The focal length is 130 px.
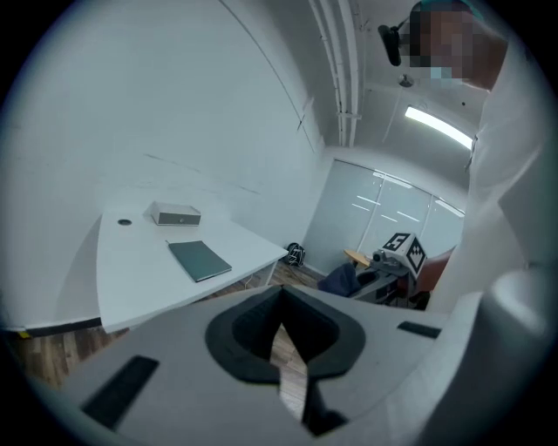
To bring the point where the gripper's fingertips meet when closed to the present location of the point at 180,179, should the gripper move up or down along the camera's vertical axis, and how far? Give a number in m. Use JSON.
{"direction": "up", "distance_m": 0.270}

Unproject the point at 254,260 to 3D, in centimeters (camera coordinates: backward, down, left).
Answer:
(-55.4, 17.2, 10.2)

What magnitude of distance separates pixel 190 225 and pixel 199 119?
549 mm

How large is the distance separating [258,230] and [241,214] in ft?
1.201

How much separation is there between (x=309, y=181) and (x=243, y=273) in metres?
2.035

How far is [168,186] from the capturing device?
0.538m

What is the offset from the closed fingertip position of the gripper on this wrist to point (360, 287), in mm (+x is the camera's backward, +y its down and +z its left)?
(-89, 65, -140)

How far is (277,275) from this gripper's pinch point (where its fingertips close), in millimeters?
1792

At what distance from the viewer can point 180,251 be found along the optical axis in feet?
1.241

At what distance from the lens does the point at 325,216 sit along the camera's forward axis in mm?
2398

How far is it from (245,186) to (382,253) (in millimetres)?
975

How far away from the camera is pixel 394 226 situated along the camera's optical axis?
6.139 feet

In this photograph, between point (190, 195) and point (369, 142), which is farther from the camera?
point (369, 142)

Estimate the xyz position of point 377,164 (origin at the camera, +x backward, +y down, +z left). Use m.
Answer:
(-1.936, -1.040, -1.816)

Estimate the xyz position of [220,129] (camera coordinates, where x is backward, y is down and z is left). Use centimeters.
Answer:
(-63.2, -53.2, 33.1)

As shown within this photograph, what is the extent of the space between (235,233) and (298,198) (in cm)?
141.6

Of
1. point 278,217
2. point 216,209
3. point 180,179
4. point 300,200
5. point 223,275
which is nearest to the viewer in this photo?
point 223,275

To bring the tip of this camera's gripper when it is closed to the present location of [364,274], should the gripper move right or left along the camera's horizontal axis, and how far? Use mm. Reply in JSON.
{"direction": "right", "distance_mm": 178}

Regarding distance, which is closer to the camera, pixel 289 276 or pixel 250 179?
pixel 250 179

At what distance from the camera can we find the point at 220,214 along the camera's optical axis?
90.9cm

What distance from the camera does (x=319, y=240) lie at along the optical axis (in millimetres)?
2447

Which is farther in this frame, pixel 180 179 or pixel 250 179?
pixel 250 179

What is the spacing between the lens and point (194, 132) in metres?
0.529

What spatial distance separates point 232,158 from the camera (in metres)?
0.797

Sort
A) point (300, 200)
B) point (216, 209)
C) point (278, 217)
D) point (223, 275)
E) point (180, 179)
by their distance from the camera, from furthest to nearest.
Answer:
1. point (300, 200)
2. point (278, 217)
3. point (216, 209)
4. point (180, 179)
5. point (223, 275)

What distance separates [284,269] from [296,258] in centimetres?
35.3

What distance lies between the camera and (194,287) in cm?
28.5
